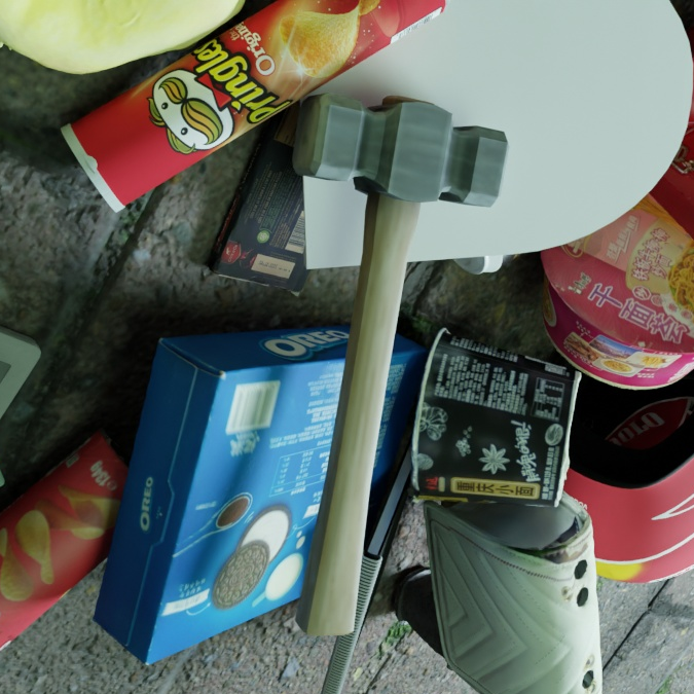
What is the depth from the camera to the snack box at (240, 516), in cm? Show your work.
Edges: (230, 333), (151, 664)
Physical size parallel to the image plane ~ 23.4 cm
Apparent size = sqrt((230 - 151)**2 + (664 - 333)**2) = 340 px
Focal length ~ 940 px
Depth = focal length * physical size / apparent size = 940 * 23.4 / 340 = 64.7 cm
